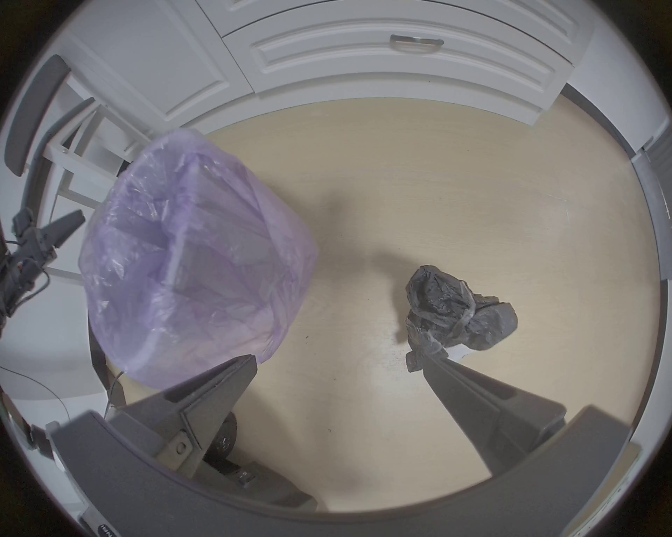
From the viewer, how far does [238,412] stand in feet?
0.99

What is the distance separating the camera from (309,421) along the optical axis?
274mm

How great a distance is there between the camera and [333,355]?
0.948 feet

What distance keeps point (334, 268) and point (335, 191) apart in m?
0.15

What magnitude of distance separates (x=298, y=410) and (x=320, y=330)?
0.16 metres

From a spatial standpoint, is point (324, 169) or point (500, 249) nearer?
point (500, 249)

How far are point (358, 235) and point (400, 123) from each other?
298 mm

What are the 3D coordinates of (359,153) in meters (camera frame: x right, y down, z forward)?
(0.050, -0.244, 0.341)

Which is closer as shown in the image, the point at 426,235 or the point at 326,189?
the point at 426,235

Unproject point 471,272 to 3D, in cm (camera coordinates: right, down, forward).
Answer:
(23.4, 0.6, 26.7)

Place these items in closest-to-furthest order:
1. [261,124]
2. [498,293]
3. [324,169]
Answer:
1. [498,293]
2. [324,169]
3. [261,124]

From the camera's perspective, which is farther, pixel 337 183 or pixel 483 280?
pixel 337 183

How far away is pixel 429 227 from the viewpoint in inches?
11.52

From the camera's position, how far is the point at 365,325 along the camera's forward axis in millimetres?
288

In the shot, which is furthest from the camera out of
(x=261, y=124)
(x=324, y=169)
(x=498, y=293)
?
(x=261, y=124)

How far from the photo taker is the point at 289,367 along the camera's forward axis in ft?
0.98

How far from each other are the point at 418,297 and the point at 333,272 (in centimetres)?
17.8

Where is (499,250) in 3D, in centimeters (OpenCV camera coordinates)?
(29.9, -3.4, 26.2)

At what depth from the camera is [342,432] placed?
26.1 centimetres

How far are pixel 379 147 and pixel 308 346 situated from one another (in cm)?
41.7

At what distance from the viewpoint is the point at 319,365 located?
0.950 ft

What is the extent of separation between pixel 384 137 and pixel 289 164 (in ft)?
0.72

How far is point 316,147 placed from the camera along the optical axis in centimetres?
36.2
